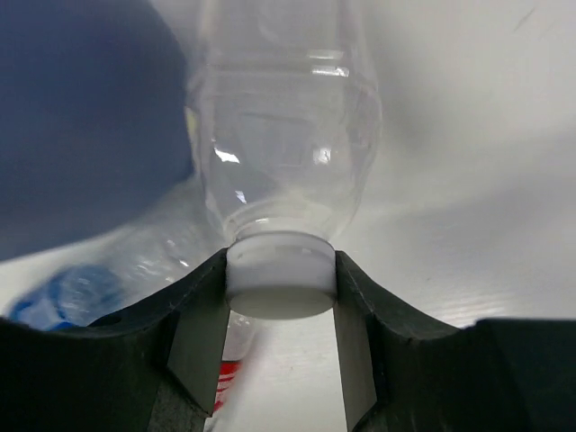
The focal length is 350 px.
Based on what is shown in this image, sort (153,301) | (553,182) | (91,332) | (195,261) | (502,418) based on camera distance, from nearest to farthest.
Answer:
(502,418) → (91,332) → (153,301) → (553,182) → (195,261)

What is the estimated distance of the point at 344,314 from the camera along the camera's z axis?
0.356 feet

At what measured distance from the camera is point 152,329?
0.068m

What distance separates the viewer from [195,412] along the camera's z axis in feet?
0.312

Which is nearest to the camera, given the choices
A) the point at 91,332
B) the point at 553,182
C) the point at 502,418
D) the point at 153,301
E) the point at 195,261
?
the point at 502,418

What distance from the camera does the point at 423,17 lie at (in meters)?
0.259

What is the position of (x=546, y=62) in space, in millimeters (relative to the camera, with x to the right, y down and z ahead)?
(178, -107, 248)

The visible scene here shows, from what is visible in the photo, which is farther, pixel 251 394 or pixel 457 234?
pixel 251 394

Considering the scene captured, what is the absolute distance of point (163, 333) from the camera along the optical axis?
7.3cm

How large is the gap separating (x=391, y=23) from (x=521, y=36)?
0.092m

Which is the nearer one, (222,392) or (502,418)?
(502,418)

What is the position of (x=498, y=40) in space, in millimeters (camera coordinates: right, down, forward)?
(146, -125, 252)

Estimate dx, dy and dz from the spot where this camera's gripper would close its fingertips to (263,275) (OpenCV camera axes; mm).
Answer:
(-5, 2, -31)

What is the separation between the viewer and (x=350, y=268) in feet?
0.389

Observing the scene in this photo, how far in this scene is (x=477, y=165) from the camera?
0.261m

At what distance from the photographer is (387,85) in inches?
10.54

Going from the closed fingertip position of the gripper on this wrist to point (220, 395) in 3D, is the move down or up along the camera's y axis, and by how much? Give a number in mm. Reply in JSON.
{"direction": "down", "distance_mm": 115}

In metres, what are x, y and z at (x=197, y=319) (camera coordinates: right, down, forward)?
(-0.027, 0.029, 0.096)

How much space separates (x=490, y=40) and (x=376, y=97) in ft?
0.293

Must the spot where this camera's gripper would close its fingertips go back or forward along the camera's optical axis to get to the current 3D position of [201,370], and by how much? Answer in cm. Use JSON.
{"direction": "back", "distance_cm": 5.0}

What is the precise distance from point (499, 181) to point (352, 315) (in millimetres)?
219

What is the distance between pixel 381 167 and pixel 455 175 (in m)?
0.055

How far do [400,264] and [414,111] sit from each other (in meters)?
0.117

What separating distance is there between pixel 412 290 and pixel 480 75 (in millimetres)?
168

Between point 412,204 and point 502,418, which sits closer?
point 502,418

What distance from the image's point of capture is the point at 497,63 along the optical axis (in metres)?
0.253

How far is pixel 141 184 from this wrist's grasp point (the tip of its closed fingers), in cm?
13.2
